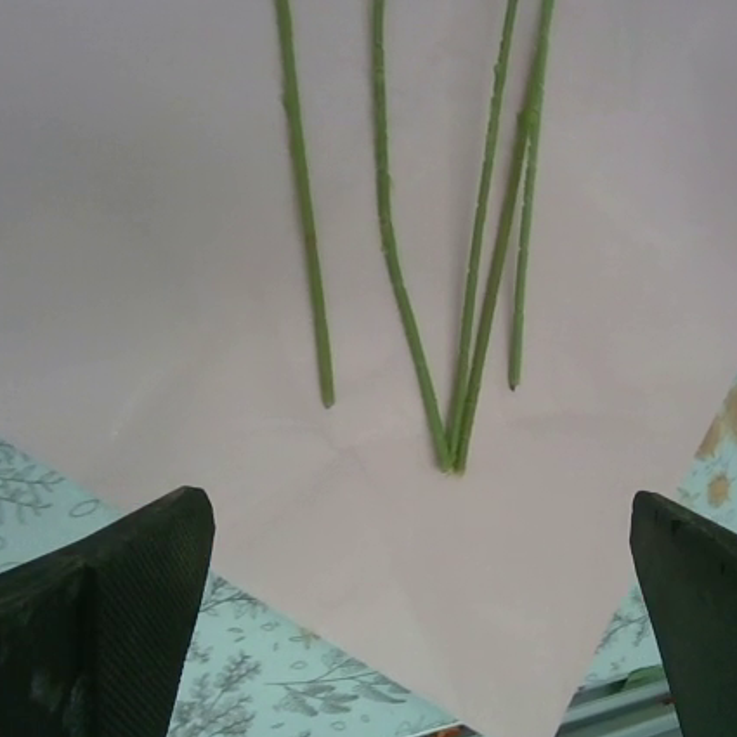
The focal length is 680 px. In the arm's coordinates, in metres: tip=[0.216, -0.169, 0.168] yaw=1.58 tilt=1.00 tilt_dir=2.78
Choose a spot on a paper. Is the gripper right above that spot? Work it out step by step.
Paper: at (85, 267)
Spot straight below the gripper: (239, 473)
Offset right in the picture ~ -0.060 m
Offset up in the picture ~ 0.080 m
Picture right, in the arm's axes = (cos(yaw), sin(yaw)) = (cos(1.58), sin(1.58)) = (-0.009, 1.000)
Picture up, in the arm's axes = (-sin(yaw), cos(yaw)) = (-1.000, -0.009)
Move = offset right * picture right + offset up * picture up = -0.060 * (-0.009, 1.000) + 0.080 * (-1.000, -0.009) = (-0.079, -0.061) m
New position = tip + move = (0.216, -0.169) + (-0.079, -0.061) = (0.137, -0.230) m
Distance to move = sqrt((-0.079)**2 + (-0.061)**2) = 0.100 m
Lined up (within 0.02 m)? 0.100 >= 0.02, so no
